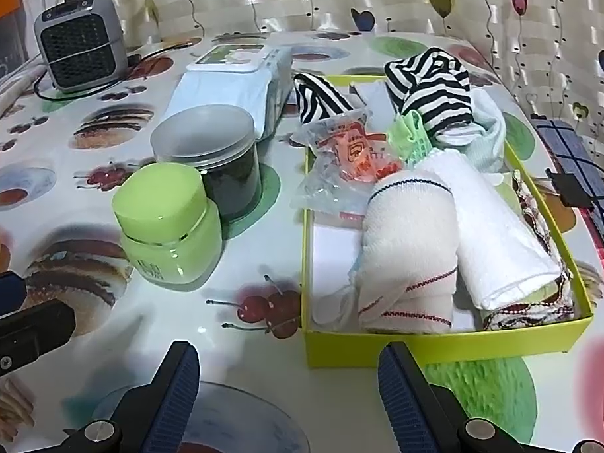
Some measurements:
> If we cropped this photo down to only its right half, would the green lid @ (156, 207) still be in it?
no
> Splitting the photo down the middle, which half would be wrong to throw away if the green lid is needed, left or right?
left
> If someone blew on the white towel @ (505, 263) from the side facing the middle of the photo, which way would it drift in the image, right or left?
right
